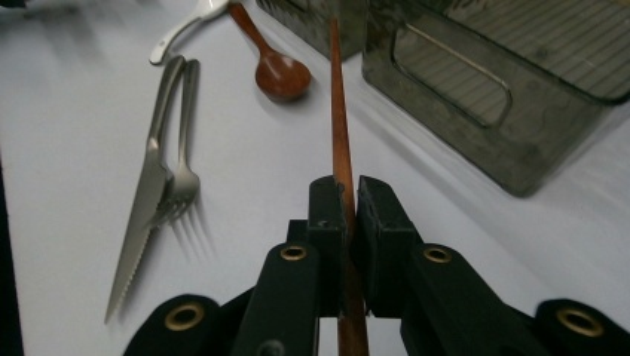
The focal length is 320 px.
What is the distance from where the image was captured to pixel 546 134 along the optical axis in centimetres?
15.6

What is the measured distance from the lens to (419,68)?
25.5 centimetres

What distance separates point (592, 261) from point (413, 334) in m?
0.16

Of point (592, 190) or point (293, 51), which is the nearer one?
point (592, 190)

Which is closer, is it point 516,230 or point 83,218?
point 516,230

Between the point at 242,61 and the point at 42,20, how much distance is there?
289 mm

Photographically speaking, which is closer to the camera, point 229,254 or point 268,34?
point 229,254

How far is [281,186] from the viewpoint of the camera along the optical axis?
0.680 feet

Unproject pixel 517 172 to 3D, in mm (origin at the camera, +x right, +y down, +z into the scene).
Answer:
(114, -3, 181)

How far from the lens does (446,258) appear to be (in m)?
0.07

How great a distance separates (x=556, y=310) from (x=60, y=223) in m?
0.26

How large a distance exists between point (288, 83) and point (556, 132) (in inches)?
6.62

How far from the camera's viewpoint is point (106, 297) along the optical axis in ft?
0.57

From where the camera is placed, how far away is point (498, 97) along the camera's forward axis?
0.747ft

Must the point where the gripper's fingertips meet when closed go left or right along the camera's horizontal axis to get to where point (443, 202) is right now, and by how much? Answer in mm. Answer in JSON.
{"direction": "right", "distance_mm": 68}

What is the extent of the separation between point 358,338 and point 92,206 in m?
0.21

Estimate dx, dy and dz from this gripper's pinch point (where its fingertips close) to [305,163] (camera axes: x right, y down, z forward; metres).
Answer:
(-0.015, -0.016, 0.104)

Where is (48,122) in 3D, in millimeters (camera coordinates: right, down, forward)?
(-225, -47, 270)

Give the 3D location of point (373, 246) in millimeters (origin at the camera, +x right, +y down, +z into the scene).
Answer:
(14, 16, 75)

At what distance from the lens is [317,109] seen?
24.6 centimetres

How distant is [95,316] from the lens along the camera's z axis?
169mm

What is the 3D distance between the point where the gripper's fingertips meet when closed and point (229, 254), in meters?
0.10

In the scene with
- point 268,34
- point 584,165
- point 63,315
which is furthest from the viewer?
point 268,34

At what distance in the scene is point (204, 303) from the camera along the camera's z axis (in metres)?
0.06

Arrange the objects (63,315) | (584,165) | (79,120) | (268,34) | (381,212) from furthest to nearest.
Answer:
(268,34)
(79,120)
(584,165)
(63,315)
(381,212)

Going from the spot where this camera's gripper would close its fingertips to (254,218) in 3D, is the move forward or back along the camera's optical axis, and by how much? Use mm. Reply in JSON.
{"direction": "forward", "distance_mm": 83}

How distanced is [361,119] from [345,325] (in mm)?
178
